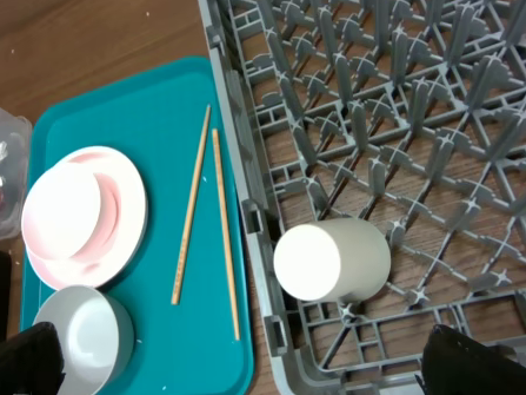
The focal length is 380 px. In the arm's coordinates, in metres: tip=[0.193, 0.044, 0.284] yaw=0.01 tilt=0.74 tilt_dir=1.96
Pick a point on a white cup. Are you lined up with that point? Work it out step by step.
White cup: at (333, 251)
Going straight down, the gripper lands at: (337, 314)
Offset right in the image ≈ 0.007 m
Offset up in the image ≈ 0.045 m
Image right, in the arm's axes = (cos(yaw), sin(yaw)) = (cos(0.01), sin(0.01)) = (1.000, 0.010)
Image up, in the arm's axes = (-sin(yaw), cos(yaw)) = (-0.010, 1.000)
Move = offset right × image right + offset up × image up = 0.007 × (1.000, 0.010) + 0.045 × (-0.010, 1.000) = (0.007, 0.045) m
Target = tip + move = (0.193, 0.044) + (0.007, 0.045) = (0.200, 0.089) m
Length of the move = √(0.007² + 0.045²) = 0.046 m
Lined up (within 0.02 m)? 0.046 ≥ 0.02, so no
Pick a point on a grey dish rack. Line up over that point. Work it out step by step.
Grey dish rack: at (420, 106)
Going straight down, the gripper lands at: (337, 314)
Offset right in the image ≈ 0.083 m
Offset up in the image ≈ 0.176 m
Image right, in the arm's axes = (cos(yaw), sin(yaw)) = (cos(0.01), sin(0.01)) = (1.000, 0.010)
Image up, in the arm's axes = (-sin(yaw), cos(yaw)) = (-0.010, 1.000)
Move = offset right × image right + offset up × image up = 0.083 × (1.000, 0.010) + 0.176 × (-0.010, 1.000) = (0.081, 0.177) m
Target = tip + move = (0.193, 0.044) + (0.081, 0.177) = (0.274, 0.221) m
Length of the move = √(0.081² + 0.177²) = 0.195 m
Lined up before the move (within 0.02 m)? 0.195 ≥ 0.02, so no
